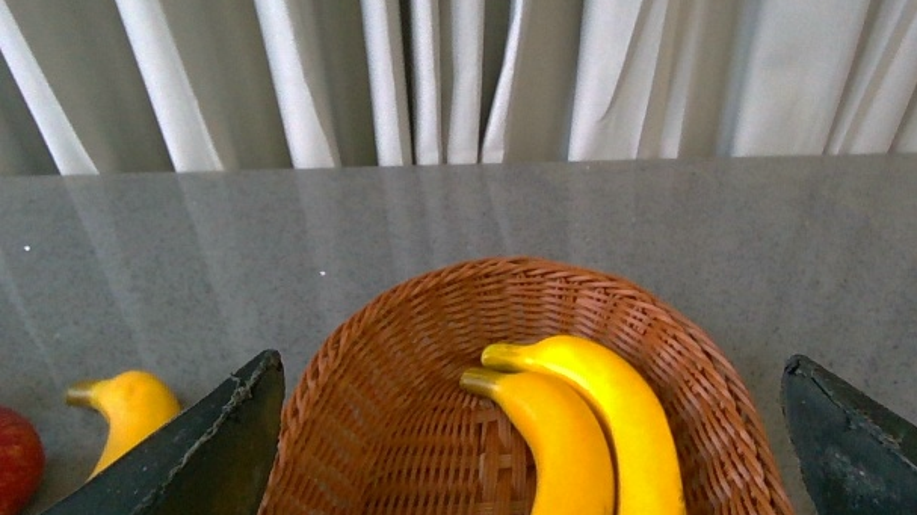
What's the left-right separation from the fingertips to the apple, in cm?
Left: 26.8 cm.
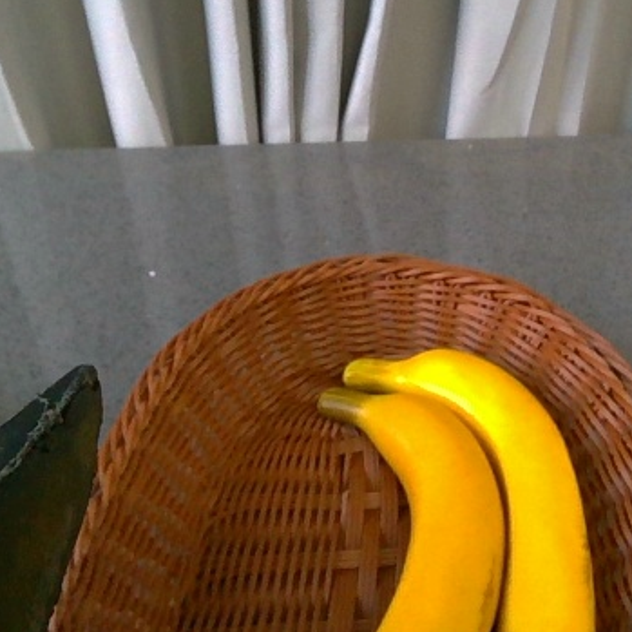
What's the left-right separation from the fingertips to the large banana near <442, 609>, in cm?
Right: 2.7 cm.
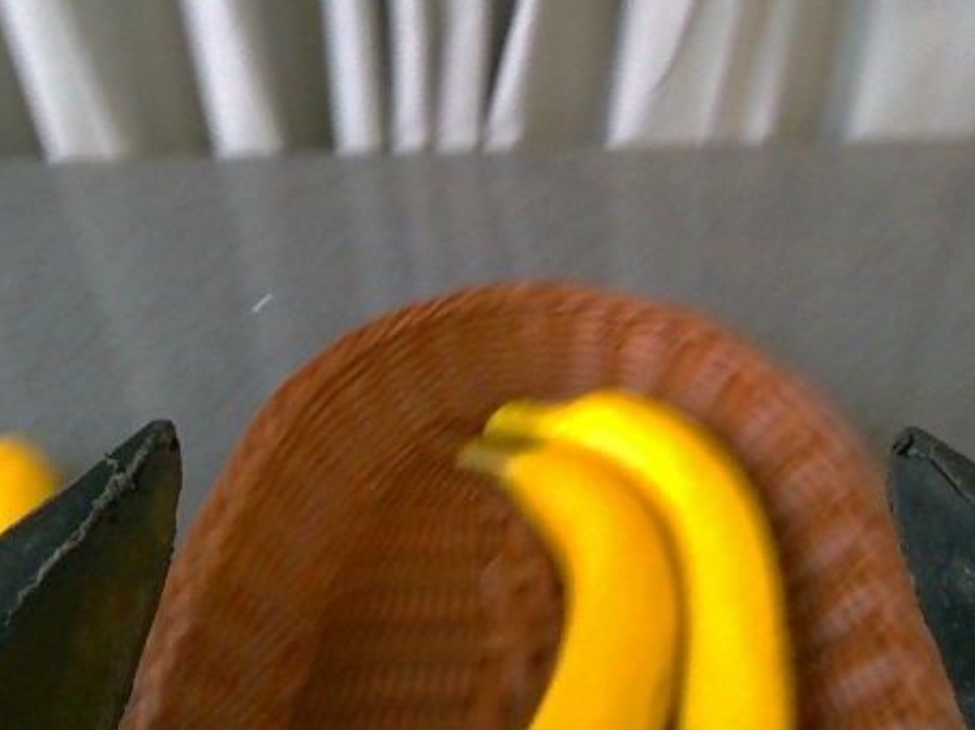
What's the left-right separation from the fingertips to the curved banana near <604, 709>, in cm?
Right: 3.0 cm.
